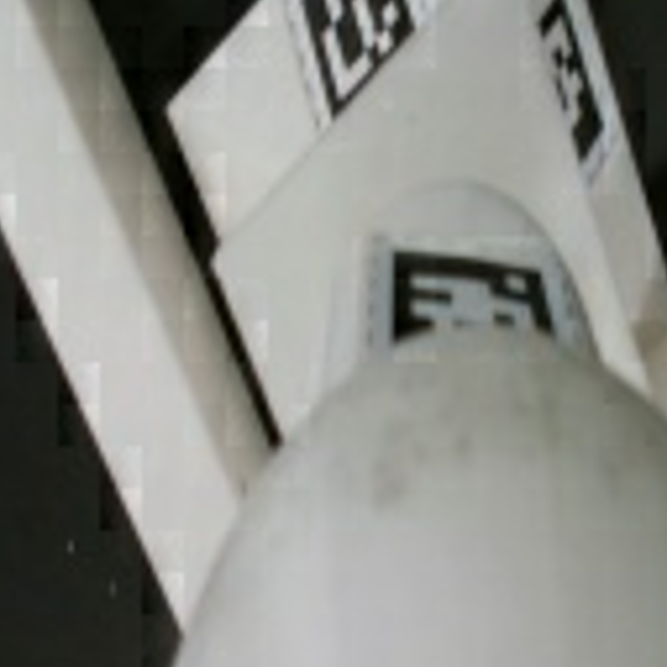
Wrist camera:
**Question:** Quick one: depth of the spot at column 606, row 86, in mm? Digits only.
**Answer:** 184

**Question:** ok so the spot at column 34, row 55 and the spot at column 506, row 359, which one is further away from the camera in this shot
**Answer:** spot at column 34, row 55

**Question:** What distance separates the spot at column 554, row 2 from the camera, in mm? Digits only.
**Answer:** 178

